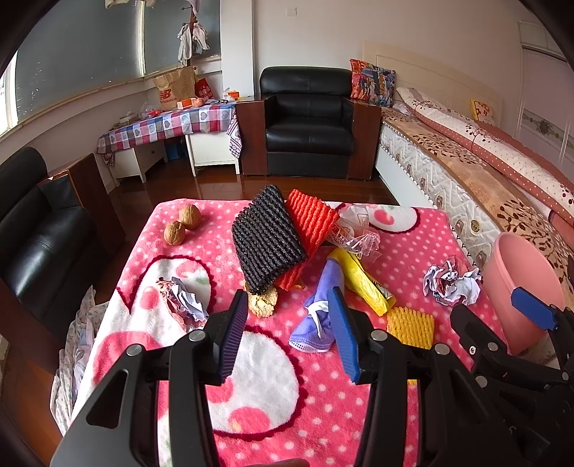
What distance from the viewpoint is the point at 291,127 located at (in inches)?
51.14

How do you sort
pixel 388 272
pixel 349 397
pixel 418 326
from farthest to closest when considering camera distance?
pixel 388 272
pixel 418 326
pixel 349 397

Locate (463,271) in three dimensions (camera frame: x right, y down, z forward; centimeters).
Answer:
(23.0, 4.5, 22.0)

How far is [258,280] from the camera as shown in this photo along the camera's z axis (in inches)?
8.29

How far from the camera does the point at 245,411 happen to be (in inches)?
5.62

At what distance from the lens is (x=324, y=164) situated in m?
1.399

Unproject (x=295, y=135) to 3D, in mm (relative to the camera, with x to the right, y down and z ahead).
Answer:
(45, -634, 1287)

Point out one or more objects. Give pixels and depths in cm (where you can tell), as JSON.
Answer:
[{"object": "black sofa", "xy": [32, 230]}, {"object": "yellow wrapper", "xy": [362, 284], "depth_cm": 22.1}, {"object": "pink bin", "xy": [526, 284]}, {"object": "purple mask", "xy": [319, 305], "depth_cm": 19.9}, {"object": "crumpled paper ball", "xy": [451, 280], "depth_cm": 21.0}, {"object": "black armchair", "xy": [310, 122], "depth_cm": 137.6}]

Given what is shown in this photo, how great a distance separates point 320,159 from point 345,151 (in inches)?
6.95

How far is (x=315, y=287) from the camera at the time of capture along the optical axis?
0.811ft

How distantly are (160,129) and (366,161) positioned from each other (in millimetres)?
1477

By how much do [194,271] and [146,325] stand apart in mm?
94

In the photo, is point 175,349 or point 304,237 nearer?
point 175,349

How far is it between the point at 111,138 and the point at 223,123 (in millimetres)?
1041

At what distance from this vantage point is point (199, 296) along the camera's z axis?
0.235 metres

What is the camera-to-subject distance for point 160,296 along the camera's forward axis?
0.227 metres

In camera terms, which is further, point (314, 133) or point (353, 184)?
point (353, 184)

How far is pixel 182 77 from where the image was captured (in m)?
1.313
